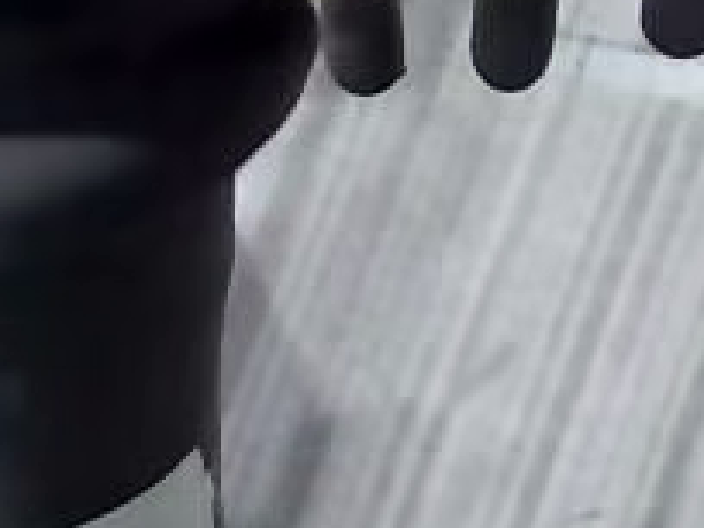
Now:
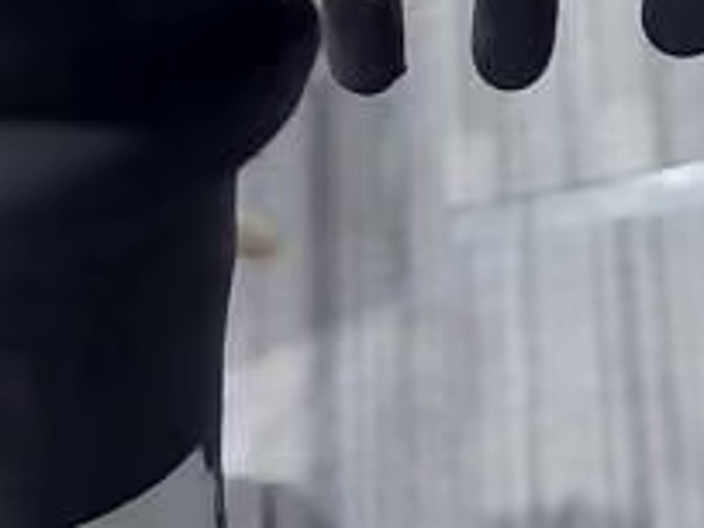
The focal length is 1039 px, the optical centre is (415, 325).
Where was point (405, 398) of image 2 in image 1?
[389, 185]
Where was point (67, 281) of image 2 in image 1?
on the gripper
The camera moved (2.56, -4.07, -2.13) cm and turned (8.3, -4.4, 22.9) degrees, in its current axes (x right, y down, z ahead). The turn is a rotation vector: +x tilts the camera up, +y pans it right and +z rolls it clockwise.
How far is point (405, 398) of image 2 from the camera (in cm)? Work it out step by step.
Match in image 1: (389, 185)
Lens distortion: small
Corrected for the turn = (389, 185) rotated by (-8.3, 4.4, -22.9) degrees = (444, 338)
Disparity in y = 338 - 398 = -60 px
Pixels from centre = 338 - 325 = 13 px
Depth = (focal length * move down - pixels from centre * move ahead) / disparity = (1039 * (-4.07) - 13 * (-2.13)) / (-60) = (-4228.73 - (-27.69)) / (-60) = -4201.04 / (-60) = 70.0 cm
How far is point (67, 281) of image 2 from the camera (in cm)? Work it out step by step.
Match in image 1: it moves with the camera, so can't triangulate
Estimated depth ≈ 5.8 cm
